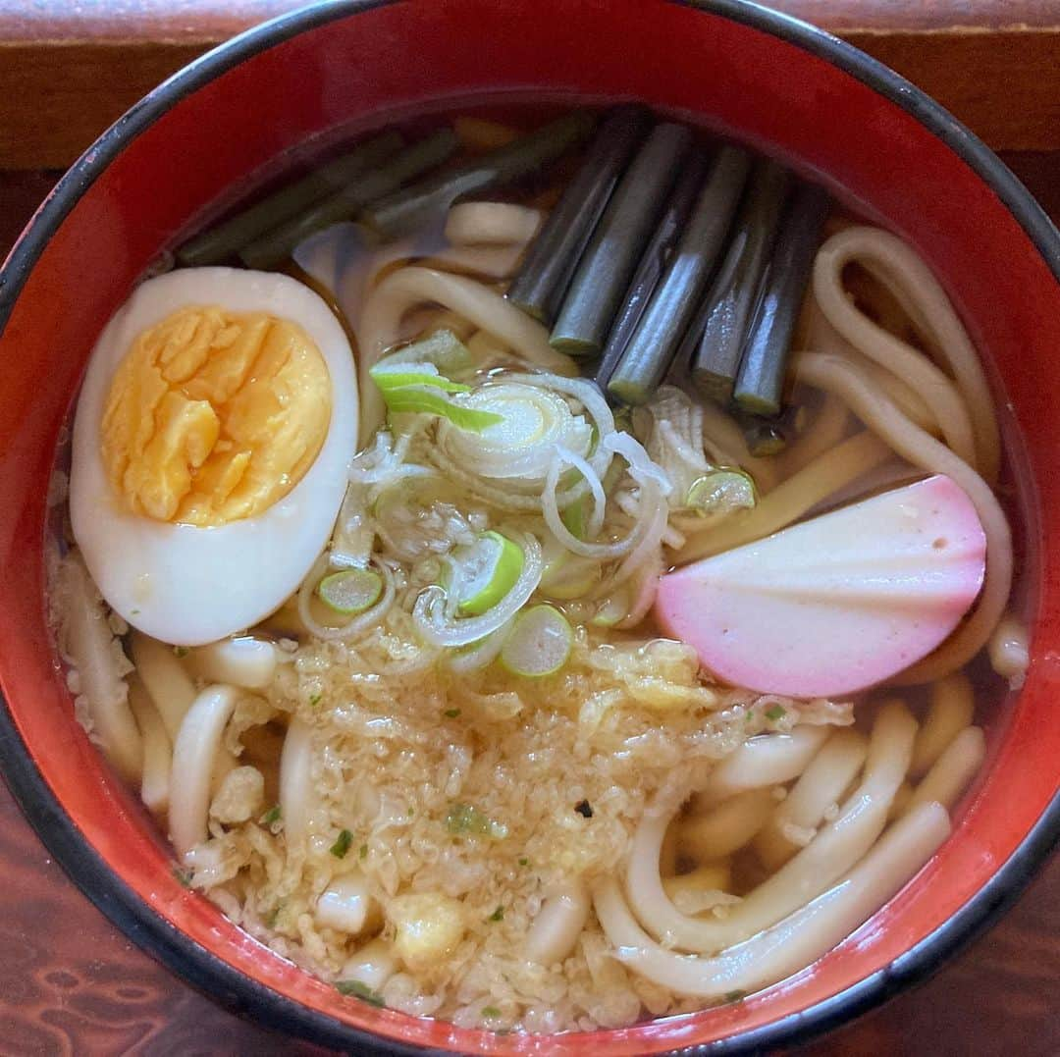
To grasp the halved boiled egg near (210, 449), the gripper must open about 0.041 meters.
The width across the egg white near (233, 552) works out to 0.040 meters.
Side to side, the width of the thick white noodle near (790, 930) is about 0.007 meters.
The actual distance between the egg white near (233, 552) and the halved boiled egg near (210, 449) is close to 0.016 meters.
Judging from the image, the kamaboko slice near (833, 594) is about 0.048 meters long.
